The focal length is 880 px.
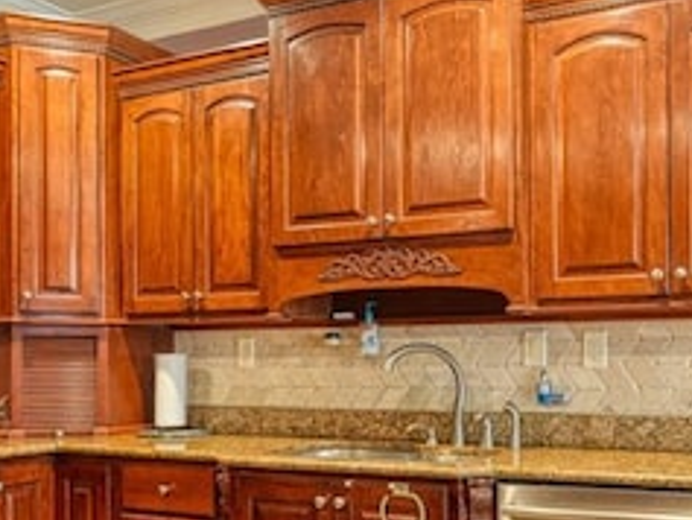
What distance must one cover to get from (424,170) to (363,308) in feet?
2.35

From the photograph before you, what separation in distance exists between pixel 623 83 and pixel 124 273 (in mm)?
2073

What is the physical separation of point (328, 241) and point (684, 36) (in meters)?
1.30

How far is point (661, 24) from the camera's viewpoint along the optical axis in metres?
2.63

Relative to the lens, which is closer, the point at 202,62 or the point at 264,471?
the point at 264,471

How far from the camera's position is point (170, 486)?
3.03m

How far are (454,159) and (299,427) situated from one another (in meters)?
1.31

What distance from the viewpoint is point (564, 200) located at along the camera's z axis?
2721 millimetres

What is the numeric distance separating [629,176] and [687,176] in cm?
17

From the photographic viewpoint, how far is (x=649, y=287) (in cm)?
255

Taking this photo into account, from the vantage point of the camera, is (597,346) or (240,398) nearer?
(597,346)

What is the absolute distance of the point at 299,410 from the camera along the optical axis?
3544mm

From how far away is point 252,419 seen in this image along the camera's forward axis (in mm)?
3660

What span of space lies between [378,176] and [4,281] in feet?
5.12

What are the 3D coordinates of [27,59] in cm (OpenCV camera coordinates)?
(-121, -75, 366)

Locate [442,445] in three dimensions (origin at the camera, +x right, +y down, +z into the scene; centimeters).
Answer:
(36, 68, 312)

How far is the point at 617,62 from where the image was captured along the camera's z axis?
8.81 ft

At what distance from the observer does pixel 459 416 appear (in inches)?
119

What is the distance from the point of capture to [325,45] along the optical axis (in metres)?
3.16

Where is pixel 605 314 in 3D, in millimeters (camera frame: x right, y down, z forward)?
(804, 169, 2641)
